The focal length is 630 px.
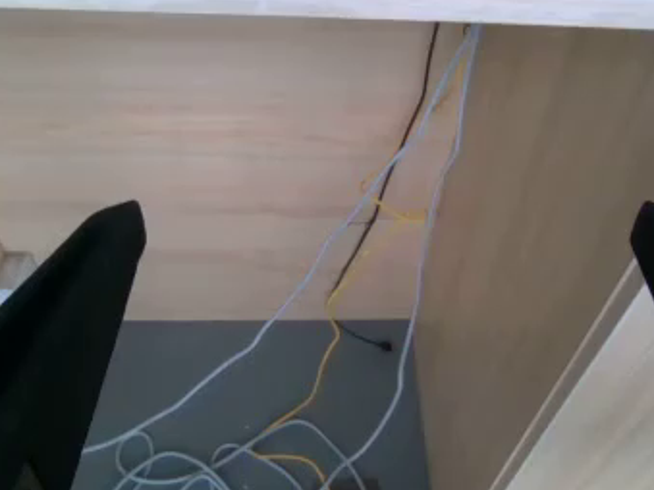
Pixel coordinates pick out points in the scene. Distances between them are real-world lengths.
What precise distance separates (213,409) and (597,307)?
0.85 m

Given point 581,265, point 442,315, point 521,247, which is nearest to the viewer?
point 581,265

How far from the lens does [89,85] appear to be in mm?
915

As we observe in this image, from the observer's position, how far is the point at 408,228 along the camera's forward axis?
3.656 feet

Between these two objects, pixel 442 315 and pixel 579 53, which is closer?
pixel 579 53

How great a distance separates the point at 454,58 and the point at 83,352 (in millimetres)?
807

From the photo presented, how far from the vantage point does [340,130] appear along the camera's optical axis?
96.8 cm

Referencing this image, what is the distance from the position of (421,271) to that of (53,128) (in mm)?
657

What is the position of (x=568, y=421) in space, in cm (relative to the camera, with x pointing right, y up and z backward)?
(21.9, -16.0, -57.8)

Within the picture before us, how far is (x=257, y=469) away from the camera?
1143 millimetres

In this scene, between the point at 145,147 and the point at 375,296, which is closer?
the point at 145,147

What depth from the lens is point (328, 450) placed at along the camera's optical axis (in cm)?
116.2

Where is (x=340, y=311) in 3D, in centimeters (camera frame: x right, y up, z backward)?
(3.1, -13.5, -129.8)

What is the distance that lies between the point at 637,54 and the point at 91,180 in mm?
836

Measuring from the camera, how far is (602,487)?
2.275 ft

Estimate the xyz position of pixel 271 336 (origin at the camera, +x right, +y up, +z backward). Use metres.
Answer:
(-0.108, -0.185, -1.303)

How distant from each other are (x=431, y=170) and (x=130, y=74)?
46.3cm

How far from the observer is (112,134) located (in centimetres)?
97.7

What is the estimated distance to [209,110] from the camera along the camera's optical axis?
0.95m

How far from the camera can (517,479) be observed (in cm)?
69.4

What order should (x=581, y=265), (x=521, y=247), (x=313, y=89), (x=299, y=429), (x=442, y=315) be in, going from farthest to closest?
(x=299, y=429), (x=442, y=315), (x=313, y=89), (x=521, y=247), (x=581, y=265)

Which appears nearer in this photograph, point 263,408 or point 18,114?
point 18,114

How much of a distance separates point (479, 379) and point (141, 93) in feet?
1.99
